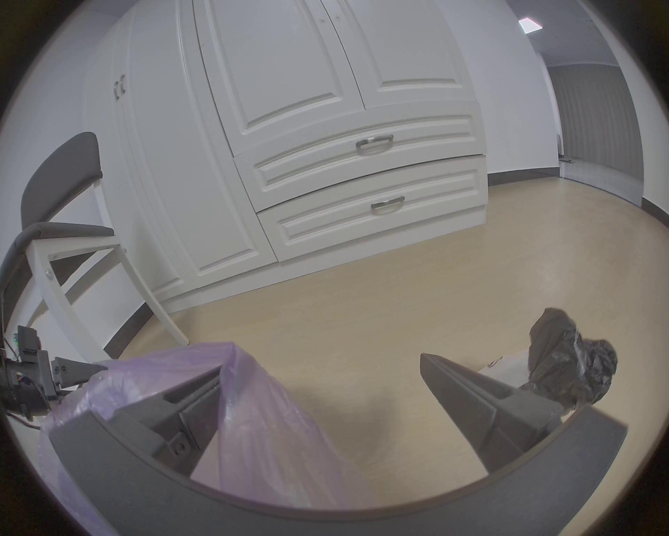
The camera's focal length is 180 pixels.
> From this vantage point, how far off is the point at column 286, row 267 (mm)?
635 mm
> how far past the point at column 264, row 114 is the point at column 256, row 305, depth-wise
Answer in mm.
187 mm
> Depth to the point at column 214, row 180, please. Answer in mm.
462 mm
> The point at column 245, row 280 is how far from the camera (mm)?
652 mm
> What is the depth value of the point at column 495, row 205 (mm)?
685 mm
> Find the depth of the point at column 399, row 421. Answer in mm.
194 mm
